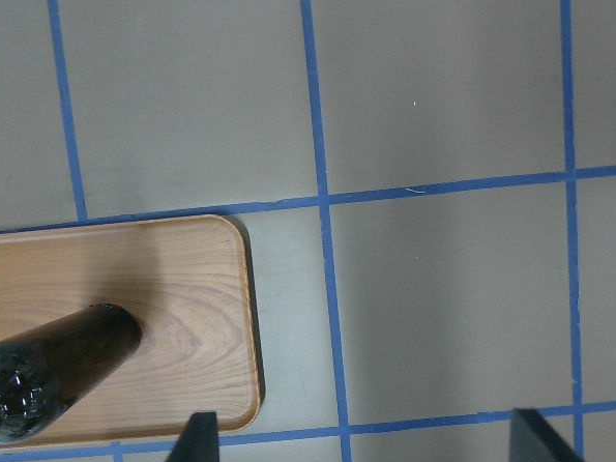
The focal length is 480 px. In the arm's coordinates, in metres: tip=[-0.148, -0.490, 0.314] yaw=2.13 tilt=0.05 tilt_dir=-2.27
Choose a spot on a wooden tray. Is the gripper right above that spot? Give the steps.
Wooden tray: pixel (174, 271)
Going straight down, the gripper lands at: (343, 285)
Offset right in the picture: about -0.171 m
Offset up in the picture: about 0.017 m
Picture right, in the arm's axes = (cos(yaw), sin(yaw)) = (cos(2.13), sin(2.13)) = (-0.531, 0.848)
Picture up, in the arm's axes = (-sin(yaw), cos(yaw)) = (-0.848, -0.531)
Move = offset right * picture right + offset up * picture up = -0.171 * (-0.531, 0.848) + 0.017 * (-0.848, -0.531) = (0.076, -0.154) m
Target = tip + move = (-0.148, -0.490) + (0.076, -0.154) = (-0.072, -0.644) m
Distance to move = sqrt(0.076^2 + (-0.154)^2) = 0.172 m
Lined up (within 0.02 m)? 0.172 >= 0.02, so no
